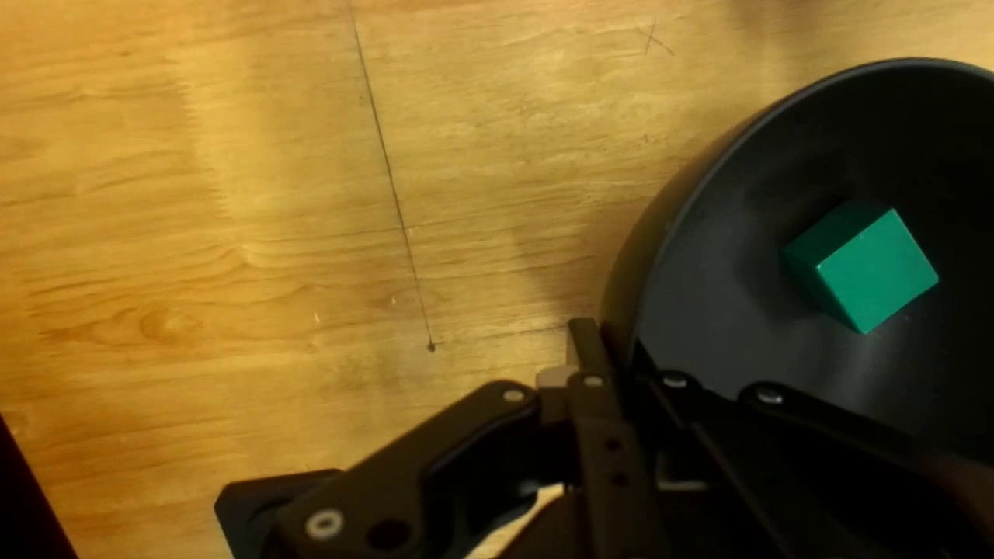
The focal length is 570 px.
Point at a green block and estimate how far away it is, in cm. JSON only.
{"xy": [877, 272], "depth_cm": 19.2}
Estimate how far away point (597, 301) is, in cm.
27.0
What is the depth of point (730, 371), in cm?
20.5
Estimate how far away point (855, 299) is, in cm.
19.4
